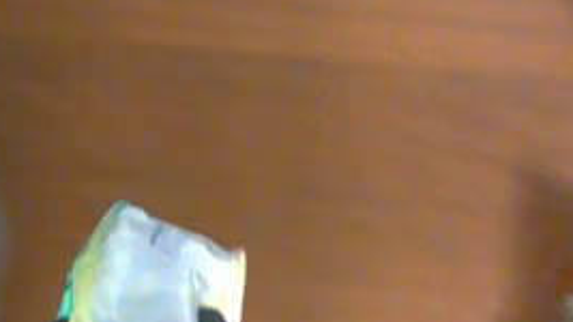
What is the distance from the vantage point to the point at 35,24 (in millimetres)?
499

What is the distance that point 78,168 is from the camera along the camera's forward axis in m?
0.465

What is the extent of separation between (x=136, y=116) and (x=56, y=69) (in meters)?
0.071

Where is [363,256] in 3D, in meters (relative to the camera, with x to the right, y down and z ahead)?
(0.046, 0.061, 0.474)

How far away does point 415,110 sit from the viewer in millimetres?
513

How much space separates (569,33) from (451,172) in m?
0.146

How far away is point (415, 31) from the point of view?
53.4cm

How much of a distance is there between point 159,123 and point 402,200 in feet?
0.561

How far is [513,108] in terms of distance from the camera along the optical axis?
0.523m

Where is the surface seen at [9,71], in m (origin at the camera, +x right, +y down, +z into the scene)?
(-0.203, -0.065, 0.483)

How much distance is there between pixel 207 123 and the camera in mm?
489

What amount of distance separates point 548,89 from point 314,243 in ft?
0.669

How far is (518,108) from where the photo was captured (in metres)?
0.524

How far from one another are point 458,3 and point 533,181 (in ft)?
0.462

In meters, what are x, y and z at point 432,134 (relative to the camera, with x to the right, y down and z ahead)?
(0.097, -0.019, 0.509)

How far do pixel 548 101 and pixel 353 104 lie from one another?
5.33 inches

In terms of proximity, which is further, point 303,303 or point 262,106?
point 262,106

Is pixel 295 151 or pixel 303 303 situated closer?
pixel 303 303

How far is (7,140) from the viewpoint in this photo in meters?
0.464

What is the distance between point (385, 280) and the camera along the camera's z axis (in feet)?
1.545

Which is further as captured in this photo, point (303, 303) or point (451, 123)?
point (451, 123)
